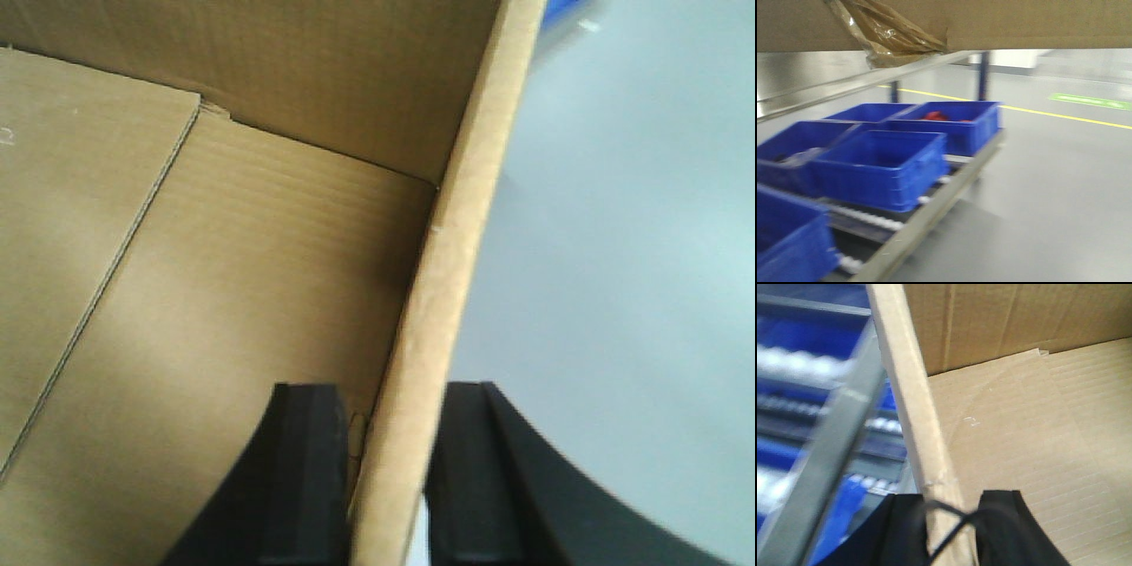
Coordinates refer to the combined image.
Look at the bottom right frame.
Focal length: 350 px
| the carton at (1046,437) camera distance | 0.316 meters. |
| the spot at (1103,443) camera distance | 0.315 meters. |
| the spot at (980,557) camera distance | 0.095 meters. |
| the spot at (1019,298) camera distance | 0.279 meters. |
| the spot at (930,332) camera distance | 0.289 meters. |
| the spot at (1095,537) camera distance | 0.284 meters. |
